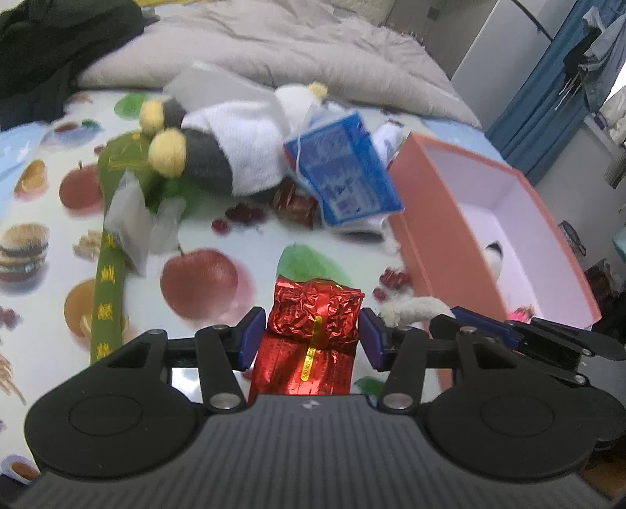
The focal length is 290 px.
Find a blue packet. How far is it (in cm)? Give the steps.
Location: (344, 172)
Edges: (310, 190), (379, 158)
Size in the image = √((379 − 310)² + (190 − 158)²) = 76 px
True size ≈ 9.1 cm
Distance from the camera = focal length × true size / size in the image = 290 × 9.1 / 76 = 34.7 cm
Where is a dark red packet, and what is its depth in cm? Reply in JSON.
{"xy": [295, 203], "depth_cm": 36.1}
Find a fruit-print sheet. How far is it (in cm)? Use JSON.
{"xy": [219, 242], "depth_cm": 33.2}
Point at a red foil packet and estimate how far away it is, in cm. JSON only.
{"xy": [309, 336], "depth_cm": 14.5}
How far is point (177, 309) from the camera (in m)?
0.270
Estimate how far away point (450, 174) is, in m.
0.476
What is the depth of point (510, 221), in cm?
51.9
